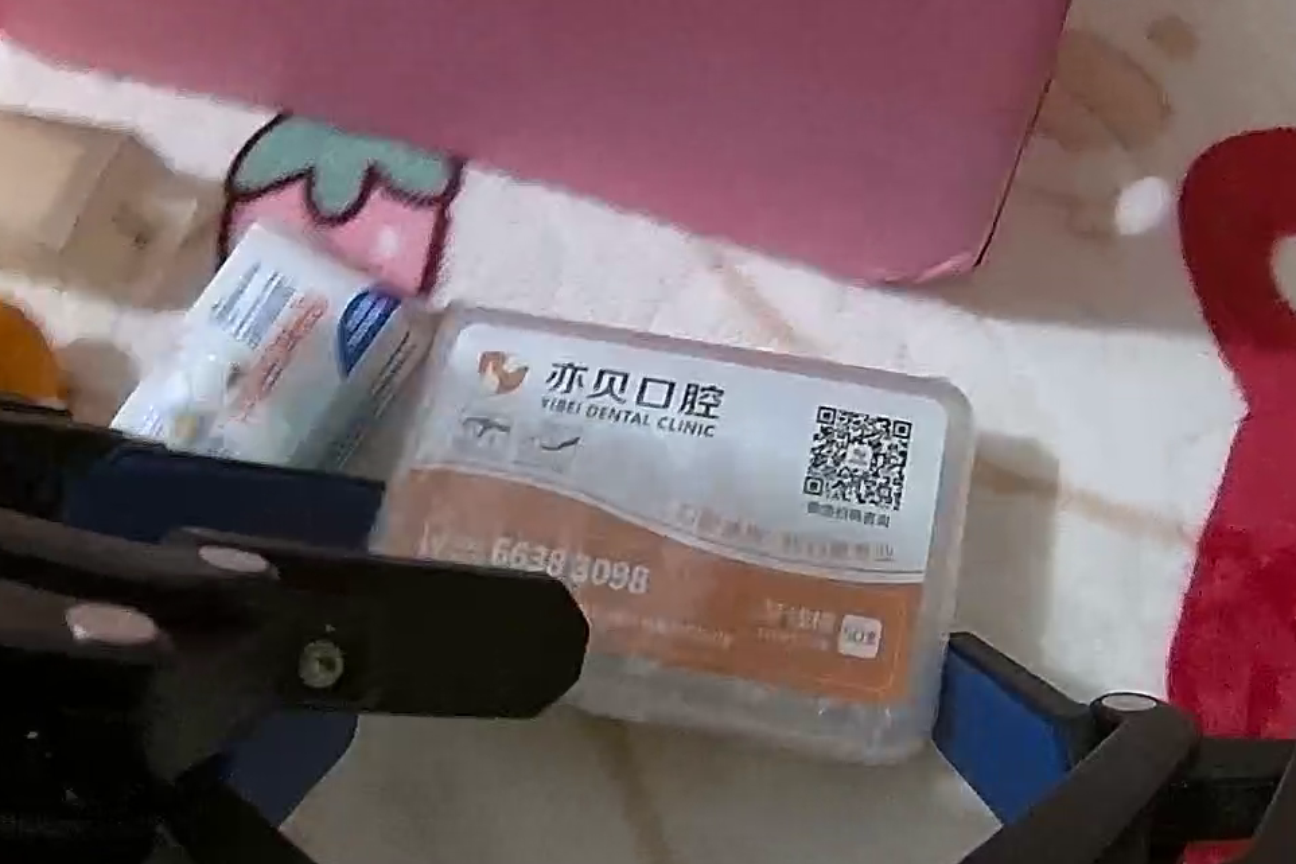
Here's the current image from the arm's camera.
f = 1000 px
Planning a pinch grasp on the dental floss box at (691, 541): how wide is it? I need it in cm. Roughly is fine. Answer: roughly 5 centimeters
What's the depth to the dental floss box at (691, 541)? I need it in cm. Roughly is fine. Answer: roughly 13 centimeters
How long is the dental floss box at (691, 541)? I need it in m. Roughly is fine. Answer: roughly 0.08 meters
